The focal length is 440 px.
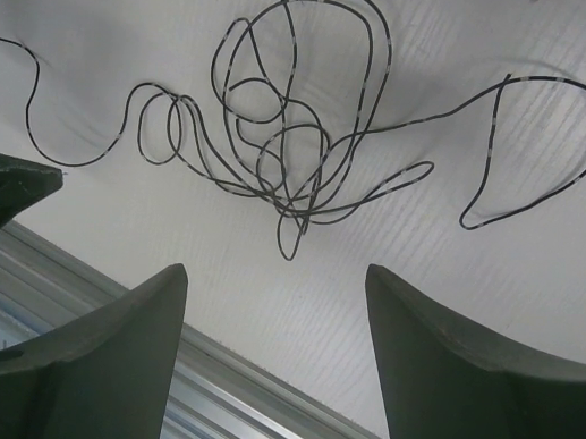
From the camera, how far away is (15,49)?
0.280 m

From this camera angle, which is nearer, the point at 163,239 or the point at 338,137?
the point at 338,137

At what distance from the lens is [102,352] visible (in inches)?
3.07

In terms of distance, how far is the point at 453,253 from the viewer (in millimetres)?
230

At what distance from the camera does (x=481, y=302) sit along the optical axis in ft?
0.770

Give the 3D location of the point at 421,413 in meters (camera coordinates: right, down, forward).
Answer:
(0.027, 0.041, 0.092)

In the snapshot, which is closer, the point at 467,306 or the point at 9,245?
the point at 467,306

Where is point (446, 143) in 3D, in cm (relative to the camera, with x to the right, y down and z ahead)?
(7.3, -3.6, 21.2)

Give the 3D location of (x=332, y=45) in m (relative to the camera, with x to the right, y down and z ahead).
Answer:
(0.019, -0.084, 0.214)

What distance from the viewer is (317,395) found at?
0.981 feet

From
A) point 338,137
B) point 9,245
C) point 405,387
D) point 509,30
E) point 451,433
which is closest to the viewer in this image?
point 451,433

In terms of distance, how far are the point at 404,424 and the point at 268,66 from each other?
18.3cm

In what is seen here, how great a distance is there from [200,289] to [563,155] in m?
0.224

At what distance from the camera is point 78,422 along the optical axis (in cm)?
6.8

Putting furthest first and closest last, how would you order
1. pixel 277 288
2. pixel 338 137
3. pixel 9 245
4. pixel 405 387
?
pixel 9 245, pixel 277 288, pixel 338 137, pixel 405 387

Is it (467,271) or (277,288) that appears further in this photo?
(277,288)

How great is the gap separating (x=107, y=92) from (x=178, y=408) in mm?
251

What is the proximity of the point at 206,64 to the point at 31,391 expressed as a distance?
0.701 feet

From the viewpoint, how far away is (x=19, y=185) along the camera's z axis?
199 mm

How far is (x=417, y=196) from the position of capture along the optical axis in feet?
0.741

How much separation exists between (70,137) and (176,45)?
10.6cm

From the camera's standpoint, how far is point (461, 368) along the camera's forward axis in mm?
72

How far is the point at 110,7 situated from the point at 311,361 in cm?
24.8
